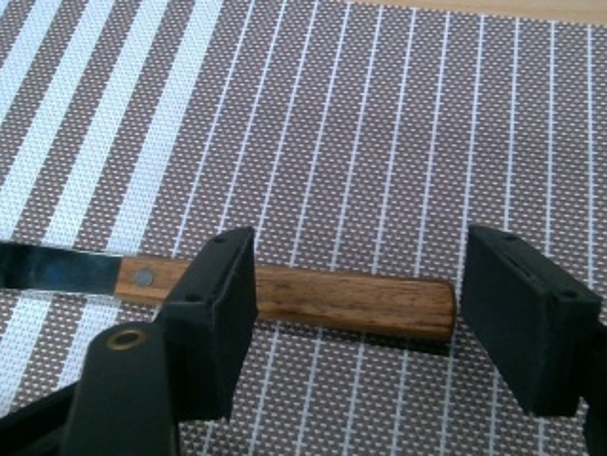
the woven striped mat near (380, 122) vs the knife near (291, 295) farther = the woven striped mat
distance between the knife near (291, 295) and the woven striped mat near (380, 122) = 68mm
the spot at (499, 411) depth (from camera) = 111mm
3D distance between the spot at (135, 152) and the spot at (114, 189) = 15mm
